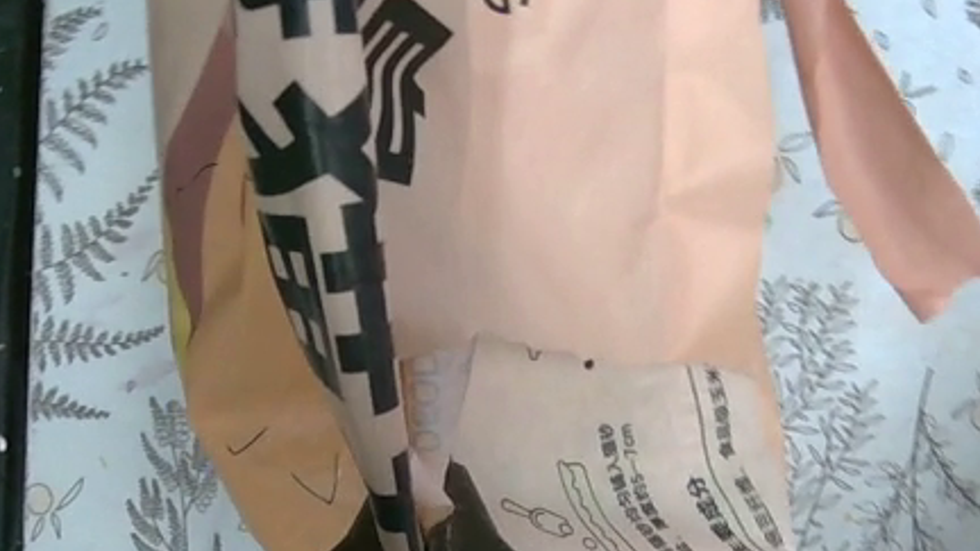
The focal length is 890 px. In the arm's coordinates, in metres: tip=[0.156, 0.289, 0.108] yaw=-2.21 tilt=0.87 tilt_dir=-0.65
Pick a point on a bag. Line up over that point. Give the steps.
Bag: pixel (472, 37)
Spot straight below the gripper: (430, 439)
Error right in the picture ≈ 0.005 m
Error up in the picture ≈ 0.061 m
Picture right, in the arm's axes = (cos(yaw), sin(yaw)) = (cos(-2.21), sin(-2.21)) = (-0.597, -0.803)
Picture up, in the arm's axes = (-sin(yaw), cos(yaw)) = (0.803, -0.597)
Move = error right · picture right + error up · picture up = 0.005 · (-0.597, -0.803) + 0.061 · (0.803, -0.597) = (0.046, -0.040) m
New position = tip + move = (0.156, 0.289) + (0.046, -0.040) = (0.202, 0.249) m
Distance to move = √(0.046² + (-0.040)²) = 0.061 m
Lined up already (within 0.02 m)? 0.061 ≥ 0.02, so no
